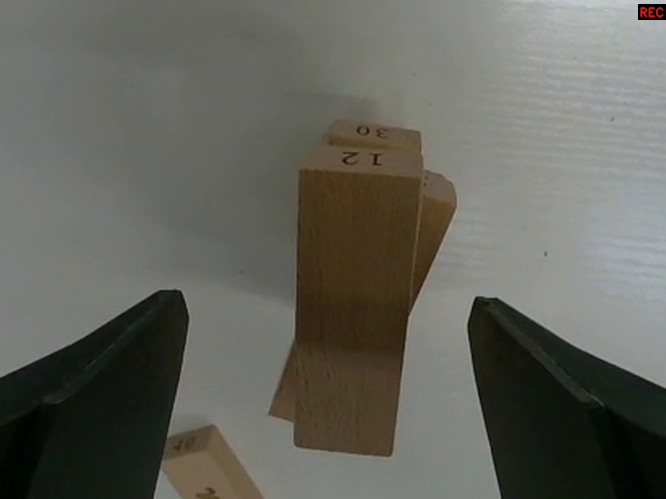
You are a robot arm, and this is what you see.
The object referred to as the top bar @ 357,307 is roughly 7.4 centimetres long.
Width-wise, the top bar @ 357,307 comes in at 2.5 centimetres.
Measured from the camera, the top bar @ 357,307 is 14.0 centimetres away.
